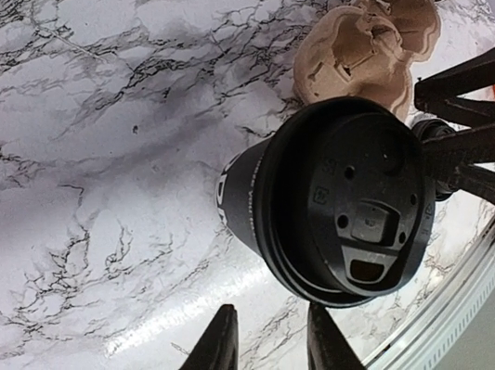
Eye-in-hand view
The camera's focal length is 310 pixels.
Turned upside down by a half turn, would the image show the brown cardboard cup carrier @ (359, 52) in its left half? Return JSON.
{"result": "yes"}
After a left-right mirror of this image, would the marble @ (130, 49) sit in the left or right half? Return JSON.
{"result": "right"}
If the arm slides the brown cardboard cup carrier @ (359, 52) to the right in the image, does that move it toward or away from the marble @ (130, 49)? Return JSON.
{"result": "away from"}
